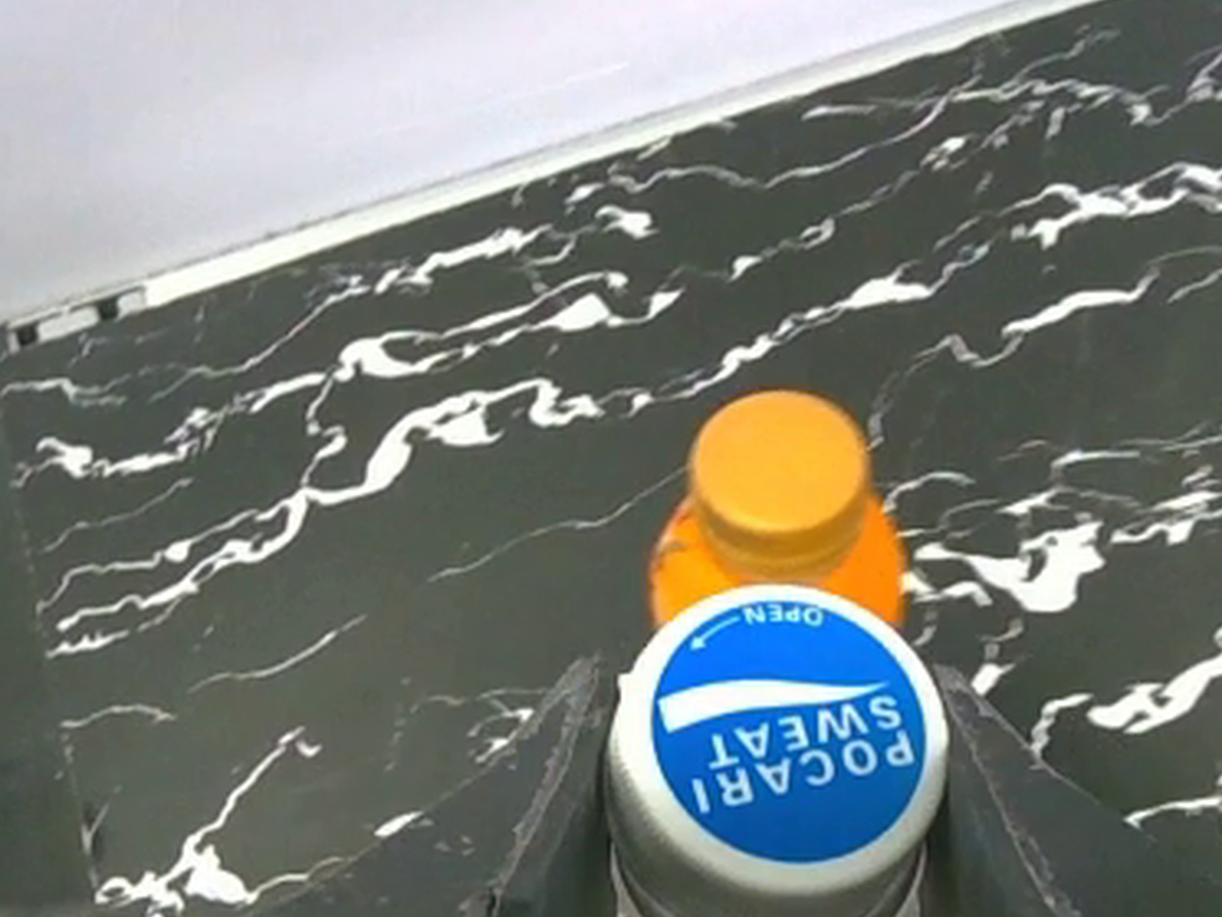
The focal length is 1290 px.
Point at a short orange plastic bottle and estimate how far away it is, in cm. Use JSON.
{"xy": [783, 507], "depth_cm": 27.7}
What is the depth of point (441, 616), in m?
0.397
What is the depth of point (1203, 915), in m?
0.077
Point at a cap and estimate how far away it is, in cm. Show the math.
Pixel: (773, 787)
Endpoints: (609, 780), (944, 780)
Span in the image = 944 - 609 = 335 px
Actual span ≈ 2.9 cm
Depth = focal length × actual span / span in the image = 1290 × 2.9 / 335 = 11.2 cm
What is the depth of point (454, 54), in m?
0.516
